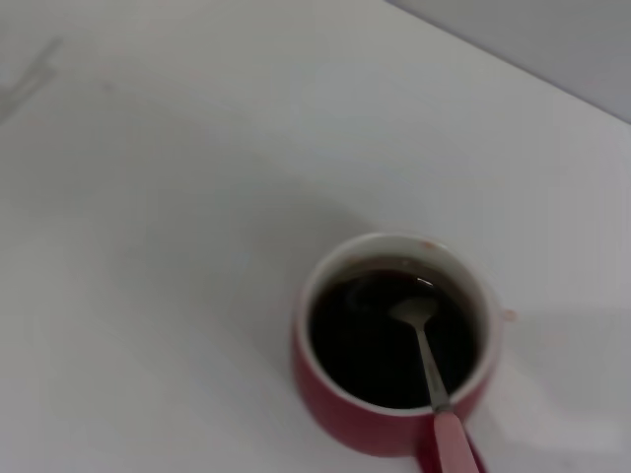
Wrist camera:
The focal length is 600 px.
Question: Give a pixel on the cup, and its distance along the optical axis in cm.
Answer: (334, 419), 25.0 centimetres

